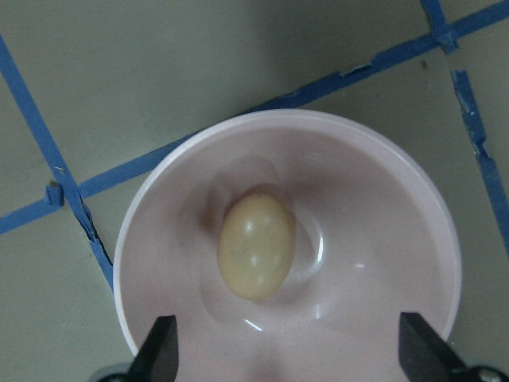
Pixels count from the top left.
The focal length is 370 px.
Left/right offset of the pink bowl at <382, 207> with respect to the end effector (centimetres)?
right: 5.5 cm
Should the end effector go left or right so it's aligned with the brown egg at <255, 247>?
left
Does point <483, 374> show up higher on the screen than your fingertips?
no
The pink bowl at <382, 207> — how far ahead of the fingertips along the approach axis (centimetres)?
4.3 cm
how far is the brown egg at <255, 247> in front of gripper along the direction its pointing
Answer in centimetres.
3.5 cm
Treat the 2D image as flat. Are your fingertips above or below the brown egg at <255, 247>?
below
